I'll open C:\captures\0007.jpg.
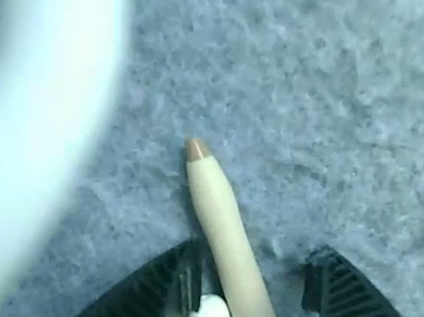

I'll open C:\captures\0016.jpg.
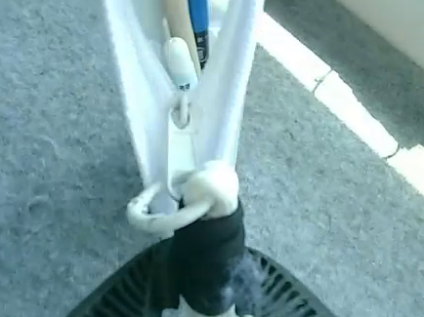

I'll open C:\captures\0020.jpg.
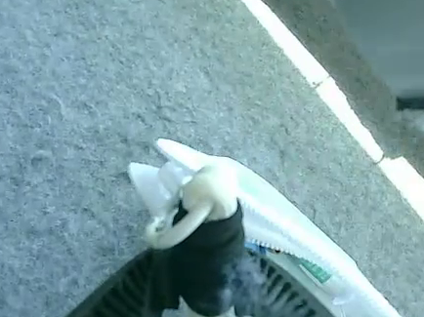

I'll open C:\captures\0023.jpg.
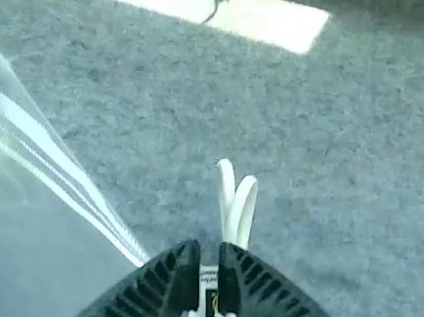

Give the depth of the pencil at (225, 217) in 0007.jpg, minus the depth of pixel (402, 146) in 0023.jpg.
-6.6 inches
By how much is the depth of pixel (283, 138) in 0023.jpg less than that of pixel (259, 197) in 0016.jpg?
2.2 inches
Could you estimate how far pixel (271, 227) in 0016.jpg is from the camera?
12.5 inches
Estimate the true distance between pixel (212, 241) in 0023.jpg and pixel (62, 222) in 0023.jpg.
3.0 inches
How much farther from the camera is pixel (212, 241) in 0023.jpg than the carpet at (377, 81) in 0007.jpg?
4.4 inches
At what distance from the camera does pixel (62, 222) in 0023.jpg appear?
8.7 inches
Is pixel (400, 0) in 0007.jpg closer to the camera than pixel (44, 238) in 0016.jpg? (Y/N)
Y
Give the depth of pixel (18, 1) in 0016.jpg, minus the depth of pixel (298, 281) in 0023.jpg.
5.9 inches
